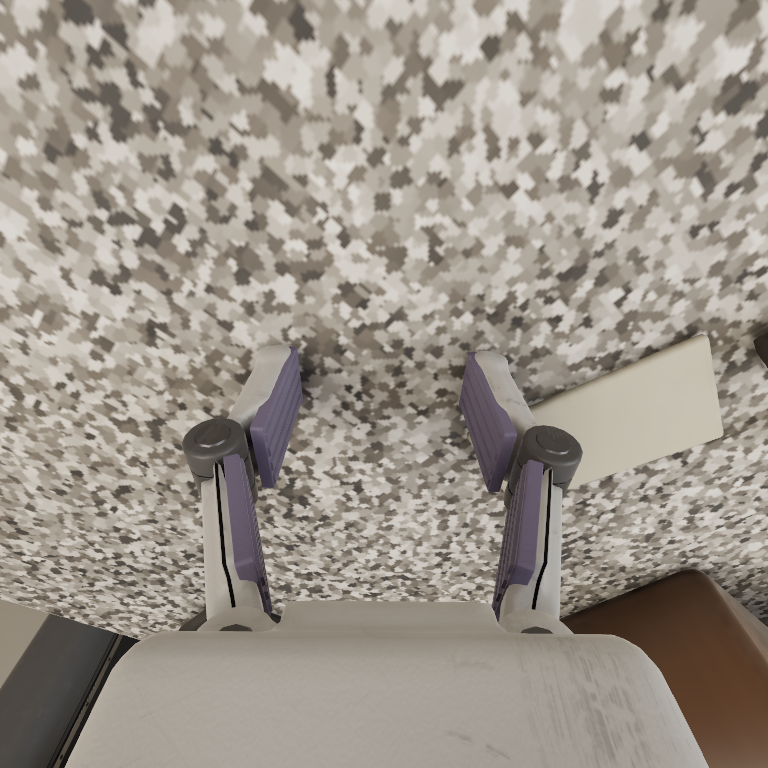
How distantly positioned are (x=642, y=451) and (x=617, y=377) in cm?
4.4

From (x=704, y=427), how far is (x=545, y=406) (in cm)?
6.6

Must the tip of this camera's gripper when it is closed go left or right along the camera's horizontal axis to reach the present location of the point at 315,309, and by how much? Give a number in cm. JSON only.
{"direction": "left", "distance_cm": 2.2}

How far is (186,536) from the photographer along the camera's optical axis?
205 millimetres

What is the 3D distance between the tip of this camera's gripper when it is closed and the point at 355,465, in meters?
0.051

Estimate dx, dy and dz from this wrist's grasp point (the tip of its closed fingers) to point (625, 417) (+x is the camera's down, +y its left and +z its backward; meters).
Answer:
(0.010, -0.095, -0.016)

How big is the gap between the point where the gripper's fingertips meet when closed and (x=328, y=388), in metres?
0.024

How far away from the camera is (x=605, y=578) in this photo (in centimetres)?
23.1

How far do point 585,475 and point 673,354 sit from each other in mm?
64

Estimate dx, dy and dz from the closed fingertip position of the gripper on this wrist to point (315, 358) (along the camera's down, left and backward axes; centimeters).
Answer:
(-1.3, 2.4, -0.5)

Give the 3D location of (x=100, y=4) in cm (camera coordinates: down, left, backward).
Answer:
(-8.5, 6.3, -8.7)

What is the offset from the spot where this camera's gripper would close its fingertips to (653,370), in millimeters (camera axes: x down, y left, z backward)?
(-8, -97, -3)

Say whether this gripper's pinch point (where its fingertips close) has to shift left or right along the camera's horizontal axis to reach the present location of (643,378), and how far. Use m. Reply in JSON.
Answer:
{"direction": "right", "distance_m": 0.095}

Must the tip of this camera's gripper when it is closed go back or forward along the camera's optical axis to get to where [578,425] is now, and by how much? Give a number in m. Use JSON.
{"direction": "forward", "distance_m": 0.018}

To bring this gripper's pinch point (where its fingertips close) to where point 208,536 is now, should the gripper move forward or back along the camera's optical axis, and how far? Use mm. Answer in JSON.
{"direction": "back", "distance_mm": 53}

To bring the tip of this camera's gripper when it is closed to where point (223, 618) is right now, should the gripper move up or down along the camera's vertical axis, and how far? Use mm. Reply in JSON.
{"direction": "down", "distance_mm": 35}

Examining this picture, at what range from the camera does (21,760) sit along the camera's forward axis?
508 millimetres

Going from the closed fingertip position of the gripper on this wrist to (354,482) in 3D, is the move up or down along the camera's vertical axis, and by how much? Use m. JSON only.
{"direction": "down", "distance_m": 0.042}

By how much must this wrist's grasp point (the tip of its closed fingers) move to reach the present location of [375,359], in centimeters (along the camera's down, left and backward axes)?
(-1.2, 0.3, -0.5)

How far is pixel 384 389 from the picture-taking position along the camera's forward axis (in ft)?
0.491
